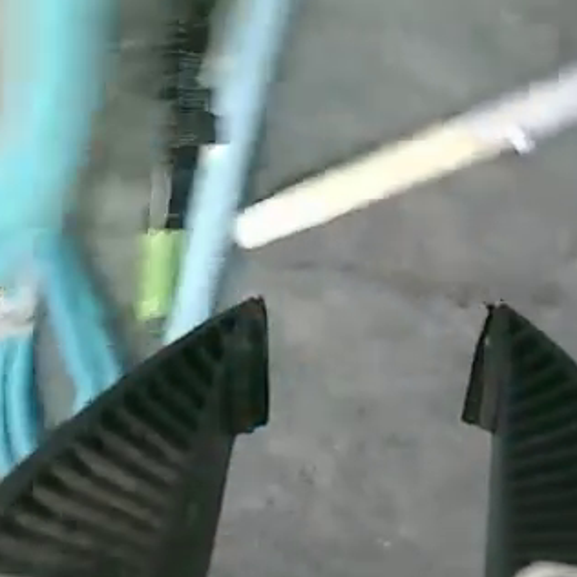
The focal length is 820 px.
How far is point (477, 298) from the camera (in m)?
0.231
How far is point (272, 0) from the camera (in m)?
0.205
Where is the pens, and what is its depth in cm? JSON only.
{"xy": [236, 106], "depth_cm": 21.1}
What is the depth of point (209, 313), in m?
0.229
